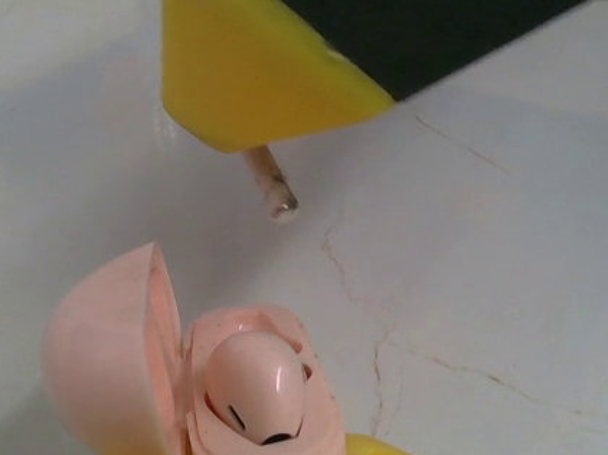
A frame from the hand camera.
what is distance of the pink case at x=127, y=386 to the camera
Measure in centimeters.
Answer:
6 cm.
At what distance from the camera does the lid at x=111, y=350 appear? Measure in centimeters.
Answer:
7 cm.
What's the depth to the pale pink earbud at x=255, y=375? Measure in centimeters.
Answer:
7 cm.
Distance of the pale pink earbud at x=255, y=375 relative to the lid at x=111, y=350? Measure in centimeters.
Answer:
2 cm.
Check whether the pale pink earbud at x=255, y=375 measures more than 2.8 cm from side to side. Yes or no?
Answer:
No.
